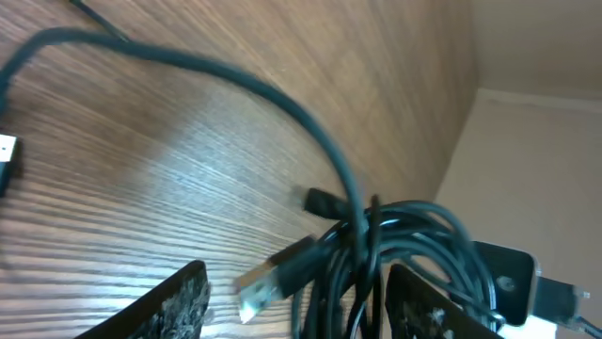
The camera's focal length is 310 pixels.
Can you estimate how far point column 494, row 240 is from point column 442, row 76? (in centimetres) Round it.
Around 39 centimetres.
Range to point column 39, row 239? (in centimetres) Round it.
Around 17 centimetres.
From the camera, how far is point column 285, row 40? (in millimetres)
Around 259 millimetres.
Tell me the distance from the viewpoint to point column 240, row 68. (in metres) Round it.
Around 0.23 metres.
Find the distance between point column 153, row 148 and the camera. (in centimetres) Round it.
Around 20 centimetres.
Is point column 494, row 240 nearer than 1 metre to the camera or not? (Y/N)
Y.
